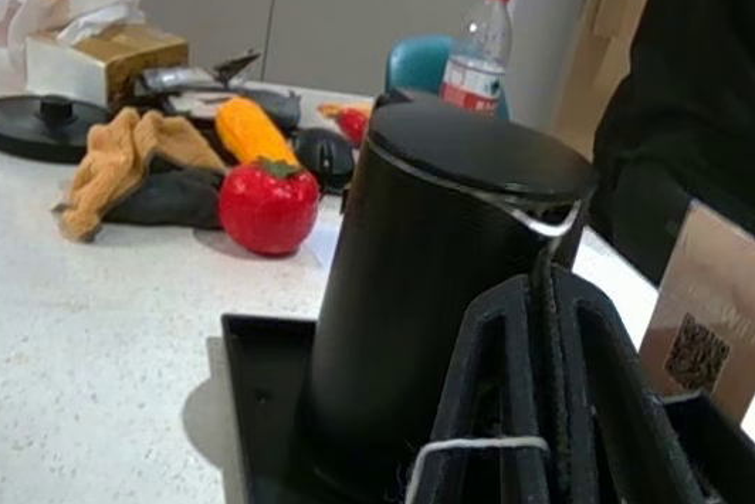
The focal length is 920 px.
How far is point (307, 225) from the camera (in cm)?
71.3
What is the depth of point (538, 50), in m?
2.352
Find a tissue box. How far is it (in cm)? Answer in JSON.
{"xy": [84, 70], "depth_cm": 86.5}
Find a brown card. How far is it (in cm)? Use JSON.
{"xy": [734, 287], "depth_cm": 50.8}
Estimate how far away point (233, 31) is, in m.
1.985
